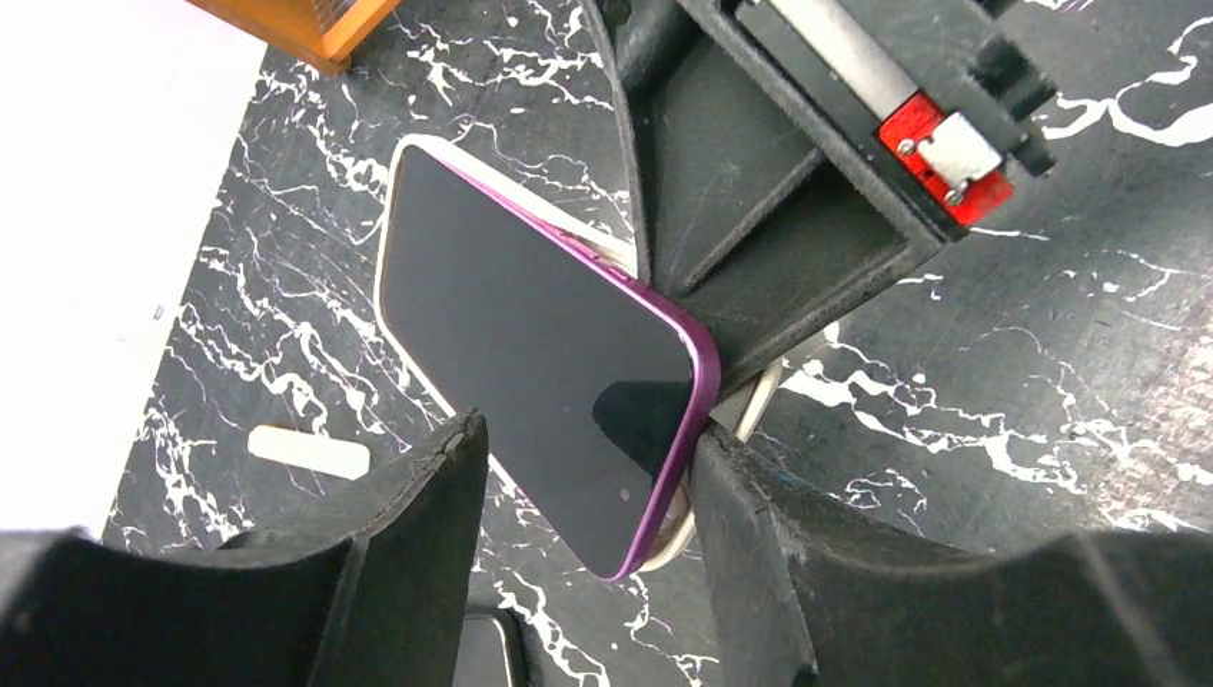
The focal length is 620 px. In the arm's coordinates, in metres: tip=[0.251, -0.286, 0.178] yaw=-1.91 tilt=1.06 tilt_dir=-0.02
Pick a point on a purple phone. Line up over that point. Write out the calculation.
Purple phone: at (529, 358)
Going straight down, the gripper lands at: (585, 422)
Error right in the picture ≈ -0.019 m
Error up in the picture ≈ 0.017 m
Picture right, in the arm's axes = (cos(yaw), sin(yaw)) = (cos(-1.91), sin(-1.91)) = (-0.333, -0.943)
Picture up, in the arm's axes = (-sin(yaw), cos(yaw)) = (0.943, -0.333)
Move = error right × picture right + error up × picture up = -0.019 × (-0.333, -0.943) + 0.017 × (0.943, -0.333) = (0.022, 0.012) m
New position = tip + move = (0.251, -0.286) + (0.022, 0.012) = (0.273, -0.274) m
Distance to move = √(0.022² + 0.012²) = 0.025 m
Lined up already (within 0.02 m)? 0.025 ≥ 0.02, so no
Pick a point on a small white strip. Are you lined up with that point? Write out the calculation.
Small white strip: at (308, 452)
Going straight down, the gripper lands at: (585, 422)
Error right in the picture ≈ -0.313 m
Error up in the picture ≈ -0.026 m
Picture right, in the arm's axes = (cos(yaw), sin(yaw)) = (cos(-1.91), sin(-1.91)) = (-0.333, -0.943)
Picture up, in the arm's axes = (-sin(yaw), cos(yaw)) = (0.943, -0.333)
Move = error right × picture right + error up × picture up = -0.313 × (-0.333, -0.943) + (-0.026) × (0.943, -0.333) = (0.080, 0.304) m
New position = tip + move = (0.251, -0.286) + (0.080, 0.304) = (0.331, 0.018) m
Distance to move = √(0.080² + 0.304²) = 0.314 m
Lined up (within 0.02 m)? 0.314 ≥ 0.02, so no
